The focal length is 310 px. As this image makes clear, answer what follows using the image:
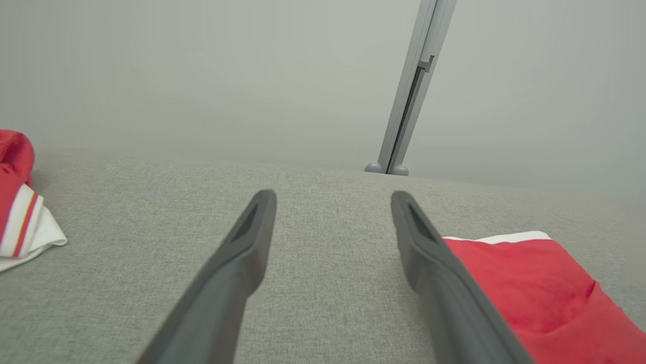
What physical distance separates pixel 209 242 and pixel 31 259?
125mm

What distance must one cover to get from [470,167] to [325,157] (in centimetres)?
37.3

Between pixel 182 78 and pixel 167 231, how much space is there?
1.519 ft

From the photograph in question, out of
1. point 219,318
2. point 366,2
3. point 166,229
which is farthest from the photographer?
point 366,2

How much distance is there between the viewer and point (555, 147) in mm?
733

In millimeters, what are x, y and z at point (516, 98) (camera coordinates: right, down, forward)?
(445, -192, 671)

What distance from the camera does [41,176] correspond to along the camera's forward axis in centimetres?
32.4

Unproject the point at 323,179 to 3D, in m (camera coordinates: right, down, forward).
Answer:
(0.001, -0.003, 0.393)

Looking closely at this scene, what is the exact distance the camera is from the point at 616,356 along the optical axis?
154 mm

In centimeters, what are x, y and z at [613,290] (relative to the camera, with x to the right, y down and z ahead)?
(28.3, 10.6, 27.3)

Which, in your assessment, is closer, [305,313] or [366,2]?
[305,313]

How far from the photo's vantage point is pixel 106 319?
0.20 meters

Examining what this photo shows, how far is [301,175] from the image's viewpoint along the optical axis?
0.40 m

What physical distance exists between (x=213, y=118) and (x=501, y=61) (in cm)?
63.4

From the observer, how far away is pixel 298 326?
21.0 centimetres

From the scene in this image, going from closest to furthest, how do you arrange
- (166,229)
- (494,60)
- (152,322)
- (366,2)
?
(152,322), (166,229), (366,2), (494,60)

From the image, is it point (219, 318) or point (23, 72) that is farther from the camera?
point (23, 72)

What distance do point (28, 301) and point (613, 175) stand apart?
1.15 m

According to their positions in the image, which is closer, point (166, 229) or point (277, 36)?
point (166, 229)

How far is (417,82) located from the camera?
66.5 centimetres

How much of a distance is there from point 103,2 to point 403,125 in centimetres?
63.5

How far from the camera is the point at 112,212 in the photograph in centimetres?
28.8

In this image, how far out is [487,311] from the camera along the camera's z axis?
61mm
